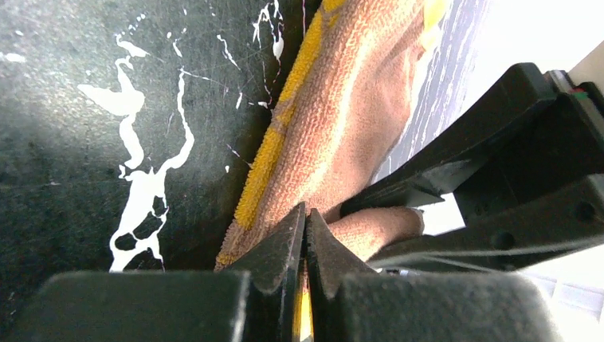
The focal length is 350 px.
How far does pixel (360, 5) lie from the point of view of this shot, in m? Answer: about 0.116 m
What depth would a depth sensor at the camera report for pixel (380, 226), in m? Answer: about 0.172 m
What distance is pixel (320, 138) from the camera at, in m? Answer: about 0.122 m
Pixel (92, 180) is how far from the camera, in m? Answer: about 0.074 m
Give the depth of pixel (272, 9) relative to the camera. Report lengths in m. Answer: about 0.105 m
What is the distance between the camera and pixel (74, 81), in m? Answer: about 0.065 m
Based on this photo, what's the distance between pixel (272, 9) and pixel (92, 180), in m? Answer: about 0.070 m
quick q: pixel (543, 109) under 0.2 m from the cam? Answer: yes
